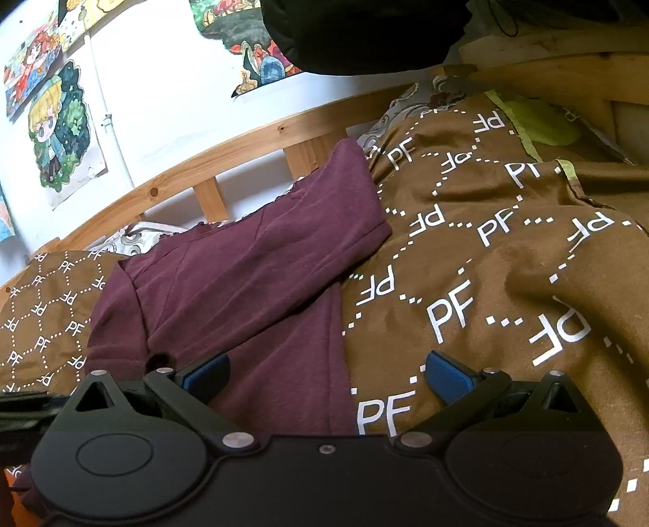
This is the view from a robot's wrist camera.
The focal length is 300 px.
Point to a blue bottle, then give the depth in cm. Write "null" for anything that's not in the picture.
null
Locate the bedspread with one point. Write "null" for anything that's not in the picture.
[508, 263]
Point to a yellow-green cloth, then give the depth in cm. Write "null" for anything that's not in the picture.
[540, 122], 22cm
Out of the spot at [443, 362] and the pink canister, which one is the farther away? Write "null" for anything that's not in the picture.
null
